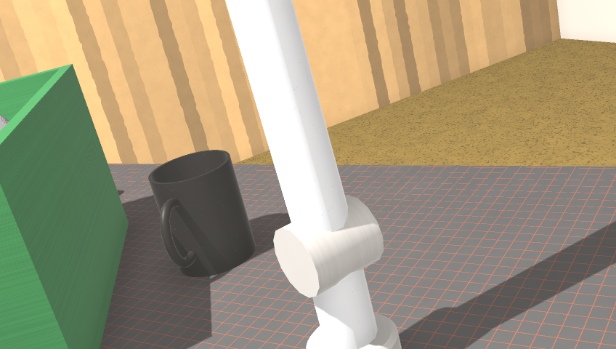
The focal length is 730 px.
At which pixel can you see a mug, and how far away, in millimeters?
(202, 213), 744 millimeters

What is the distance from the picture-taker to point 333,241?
492mm

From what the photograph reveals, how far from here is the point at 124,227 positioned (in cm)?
93.6

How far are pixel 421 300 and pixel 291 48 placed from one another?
0.28 meters

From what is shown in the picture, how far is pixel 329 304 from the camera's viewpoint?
0.52 m

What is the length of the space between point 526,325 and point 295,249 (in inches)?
7.93

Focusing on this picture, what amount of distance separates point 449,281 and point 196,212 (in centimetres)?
26.3

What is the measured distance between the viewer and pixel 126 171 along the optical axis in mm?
1186

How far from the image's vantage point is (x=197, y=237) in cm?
75.3

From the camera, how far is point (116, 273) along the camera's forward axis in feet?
2.71

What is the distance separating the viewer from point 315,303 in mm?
526

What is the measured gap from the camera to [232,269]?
2.530 ft

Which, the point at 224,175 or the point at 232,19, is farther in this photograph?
the point at 224,175

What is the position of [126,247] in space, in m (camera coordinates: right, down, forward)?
(-0.222, 0.089, 0.893)

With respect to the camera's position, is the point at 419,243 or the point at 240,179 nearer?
the point at 419,243

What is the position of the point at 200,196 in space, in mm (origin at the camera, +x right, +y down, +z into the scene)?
(-109, 22, 739)

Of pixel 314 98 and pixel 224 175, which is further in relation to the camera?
pixel 224 175

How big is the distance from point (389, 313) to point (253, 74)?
0.863ft
